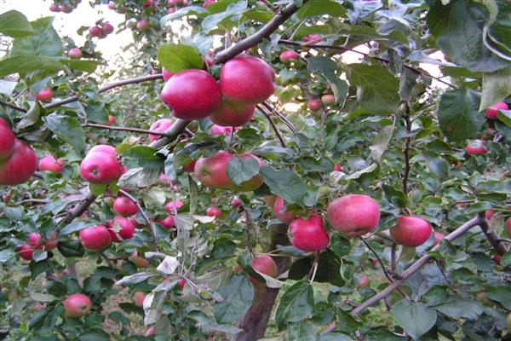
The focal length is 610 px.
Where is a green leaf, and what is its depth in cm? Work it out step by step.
Location: (459, 113)
Edge pixels: (456, 141), (462, 87)
Span in the image = sqrt((462 - 456)^2 + (141 - 87)^2) = 54 px
True span: about 7.3 cm
Depth = focal length * true span / span in the image = 610 * 7.3 / 54 = 82.5 cm
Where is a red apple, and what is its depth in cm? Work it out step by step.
Location: (192, 95)
Edge pixels: (161, 93), (221, 95)
Span in the image = sqrt((221 - 161)^2 + (95 - 93)^2) = 60 px
True span: about 7.1 cm
Depth = focal length * true span / span in the image = 610 * 7.1 / 60 = 72.2 cm
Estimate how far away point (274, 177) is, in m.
0.819
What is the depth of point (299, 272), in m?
1.003
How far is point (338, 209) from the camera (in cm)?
85.6
